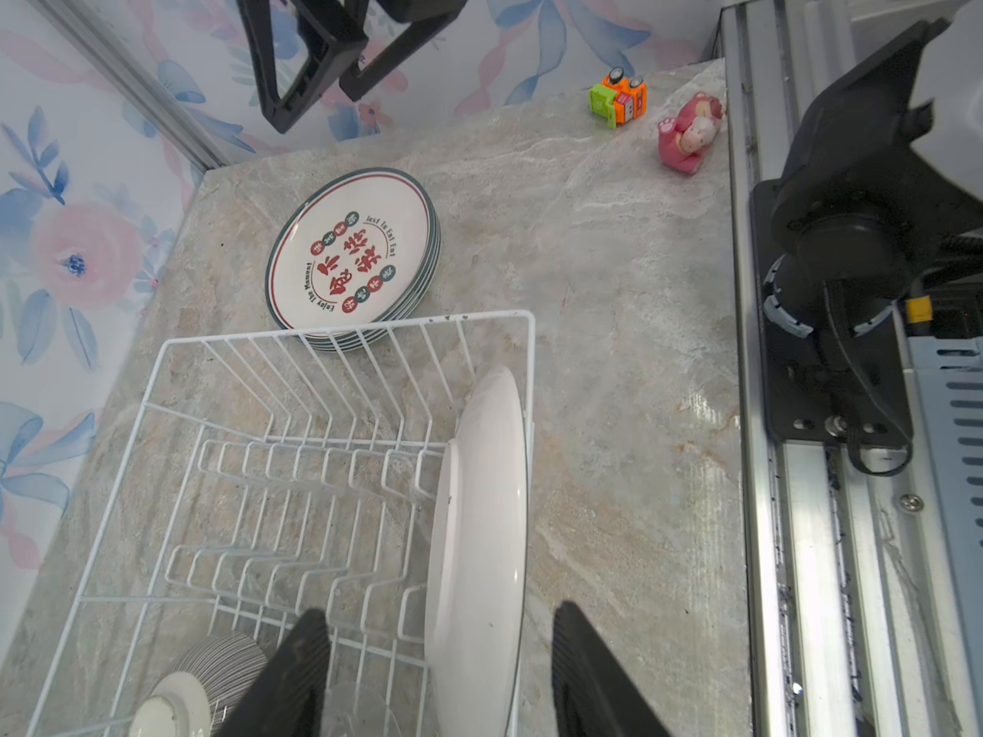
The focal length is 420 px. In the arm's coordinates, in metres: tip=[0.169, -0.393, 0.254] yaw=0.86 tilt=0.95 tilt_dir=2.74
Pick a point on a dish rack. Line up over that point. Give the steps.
Dish rack: at (267, 515)
Where the gripper would land: (499, 616)
Gap right in the picture ≈ -0.270 m
Gap up in the picture ≈ 0.071 m
Picture right, in the arm's axes = (cos(yaw), sin(yaw)) = (cos(0.86), sin(0.86)) = (0.652, 0.758)
Picture up, in the arm's axes = (-sin(yaw), cos(yaw)) = (-0.758, 0.652)
Move = gap right * picture right + gap up * picture up = -0.270 * (0.652, 0.758) + 0.071 * (-0.758, 0.652) = (-0.230, -0.158) m
Target = tip + move = (0.169, -0.393) + (-0.230, -0.158) = (-0.061, -0.551) m
Length of the move = sqrt((-0.230)^2 + (-0.158)^2) = 0.279 m
Lined up before the move (within 0.02 m)? 0.279 >= 0.02, so no
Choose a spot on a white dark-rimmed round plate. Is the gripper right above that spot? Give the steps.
White dark-rimmed round plate: at (355, 247)
Where the gripper would land: (499, 616)
Gap right in the picture ≈ -0.175 m
Gap up in the picture ≈ 0.329 m
Picture right, in the arm's axes = (cos(yaw), sin(yaw)) = (cos(0.86), sin(0.86)) = (0.652, 0.758)
Picture up, in the arm's axes = (-sin(yaw), cos(yaw)) = (-0.758, 0.652)
Move = gap right * picture right + gap up * picture up = -0.175 * (0.652, 0.758) + 0.329 * (-0.758, 0.652) = (-0.363, 0.082) m
Target = tip + move = (0.169, -0.393) + (-0.363, 0.082) = (-0.194, -0.311) m
Length of the move = sqrt((-0.363)^2 + 0.082^2) = 0.372 m
Lined up (within 0.02 m)? 0.372 >= 0.02, so no
